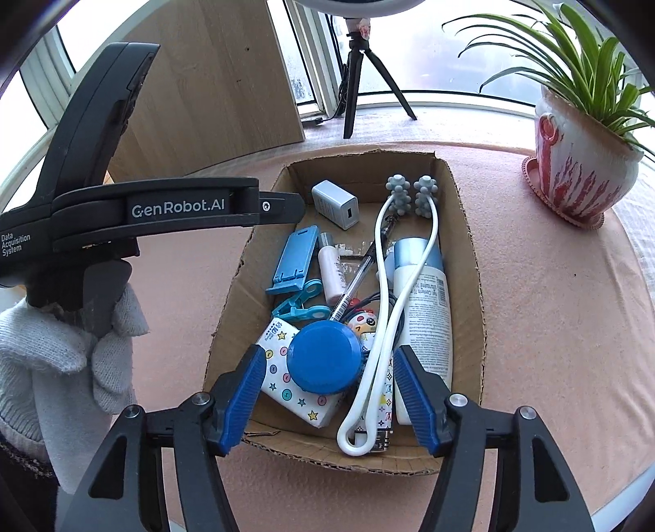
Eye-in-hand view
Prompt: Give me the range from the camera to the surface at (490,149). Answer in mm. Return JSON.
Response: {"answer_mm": 297}

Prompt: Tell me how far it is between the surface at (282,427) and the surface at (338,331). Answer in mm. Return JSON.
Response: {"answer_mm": 95}

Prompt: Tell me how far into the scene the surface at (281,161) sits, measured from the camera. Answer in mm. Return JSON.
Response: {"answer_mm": 364}

